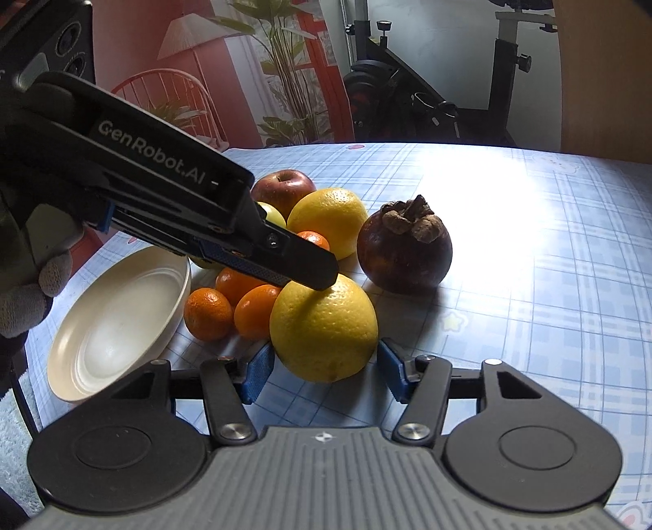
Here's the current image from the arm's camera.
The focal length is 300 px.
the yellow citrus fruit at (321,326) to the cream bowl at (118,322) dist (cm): 25.4
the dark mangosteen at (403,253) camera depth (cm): 16.9
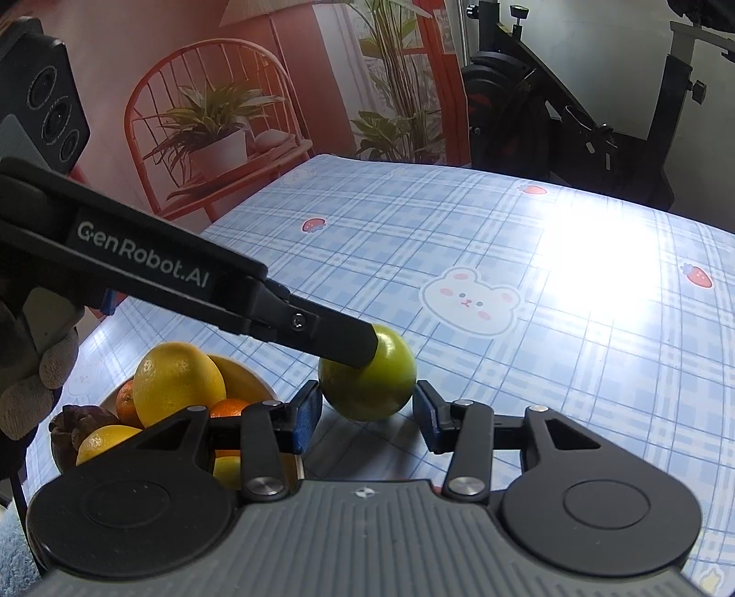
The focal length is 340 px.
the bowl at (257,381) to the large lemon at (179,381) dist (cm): 4.2
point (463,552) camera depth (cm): 3.8
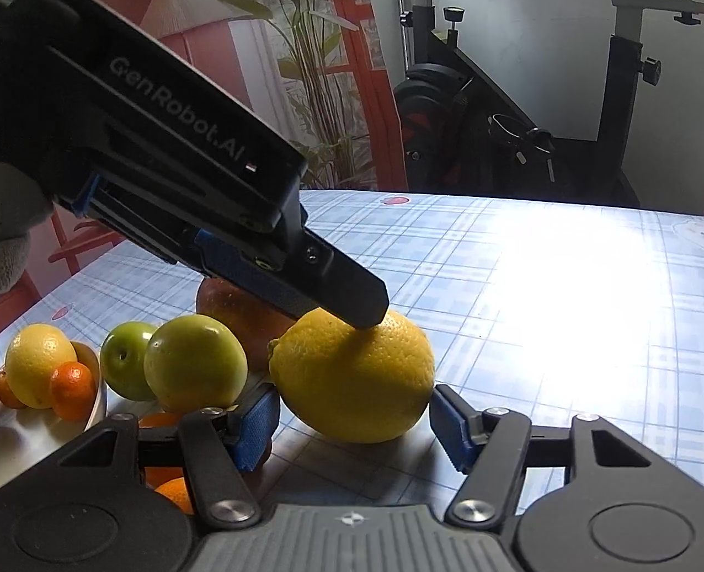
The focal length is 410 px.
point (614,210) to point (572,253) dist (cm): 8.8
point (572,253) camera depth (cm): 25.3
